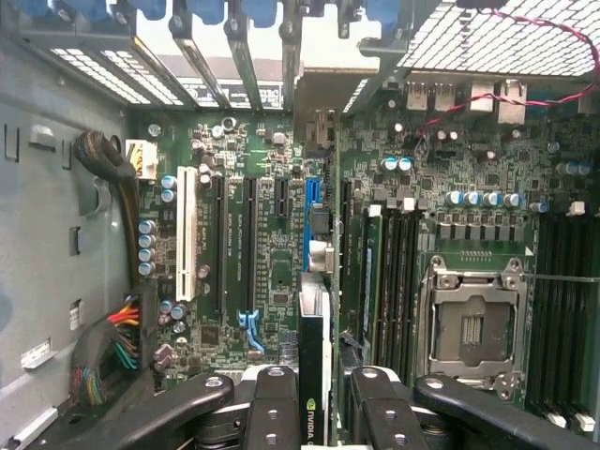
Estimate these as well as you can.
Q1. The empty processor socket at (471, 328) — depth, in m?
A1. 0.257

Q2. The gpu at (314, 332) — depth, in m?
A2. 0.124

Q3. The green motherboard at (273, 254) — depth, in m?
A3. 0.251

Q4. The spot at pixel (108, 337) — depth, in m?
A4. 0.195

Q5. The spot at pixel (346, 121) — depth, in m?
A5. 0.247

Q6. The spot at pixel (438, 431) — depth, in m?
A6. 0.093

